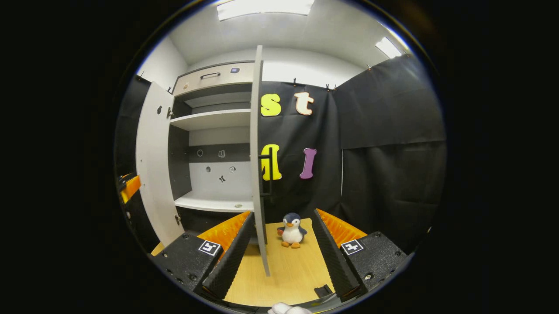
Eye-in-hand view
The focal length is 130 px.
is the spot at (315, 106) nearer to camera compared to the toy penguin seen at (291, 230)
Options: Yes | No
No
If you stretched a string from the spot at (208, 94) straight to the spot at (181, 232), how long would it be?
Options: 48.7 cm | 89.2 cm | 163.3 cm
89.2 cm
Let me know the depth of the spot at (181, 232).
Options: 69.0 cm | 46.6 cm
46.6 cm
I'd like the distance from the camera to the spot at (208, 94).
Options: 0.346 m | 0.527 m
0.527 m
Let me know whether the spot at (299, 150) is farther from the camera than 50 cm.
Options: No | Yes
Yes
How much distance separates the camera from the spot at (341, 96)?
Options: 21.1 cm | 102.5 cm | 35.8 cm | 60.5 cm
102.5 cm
